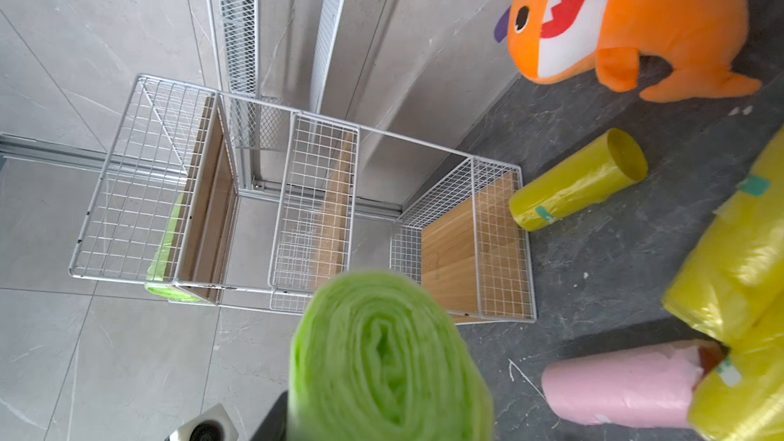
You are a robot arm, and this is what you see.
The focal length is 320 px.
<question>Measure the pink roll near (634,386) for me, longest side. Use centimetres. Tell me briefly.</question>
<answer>Around 12.3 cm, longest side.</answer>
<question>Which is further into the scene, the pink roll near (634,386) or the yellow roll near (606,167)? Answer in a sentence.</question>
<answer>That would be the yellow roll.</answer>
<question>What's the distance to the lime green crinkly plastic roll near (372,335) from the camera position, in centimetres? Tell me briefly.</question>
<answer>Close to 7.4 cm.</answer>
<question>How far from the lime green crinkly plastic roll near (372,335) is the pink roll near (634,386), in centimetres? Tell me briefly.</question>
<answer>Close to 28.1 cm.</answer>
